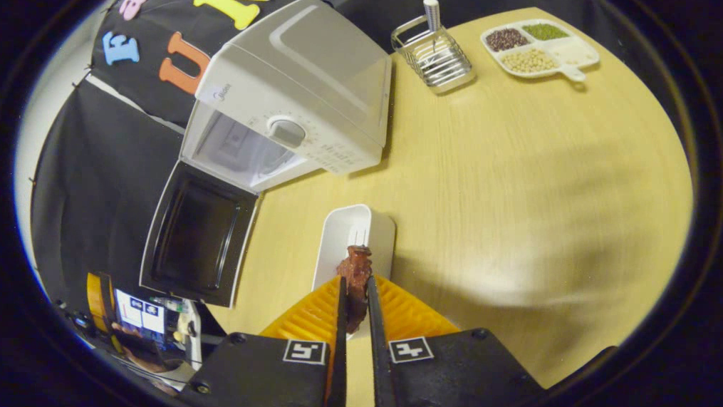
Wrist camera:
Camera distance of the spot at 482,173? -> 0.201 m
In three-dimensional space, how far apart are the spot at 467,205 and the spot at 437,184? -> 0.046 m
Is the spot at 506,155 further back in the scene than the spot at 298,346? Yes or no? -> yes
Work out whether the spot at 467,205 or the spot at 445,116 is the more distant one. -> the spot at 445,116
What's the distance to the spot at 437,184 from the camera position? -> 0.235 m
How far is the spot at 506,155 away from the spot at 445,116? -> 0.106 m
What's the distance from my viewpoint to the spot at 310,48? -> 0.211 m
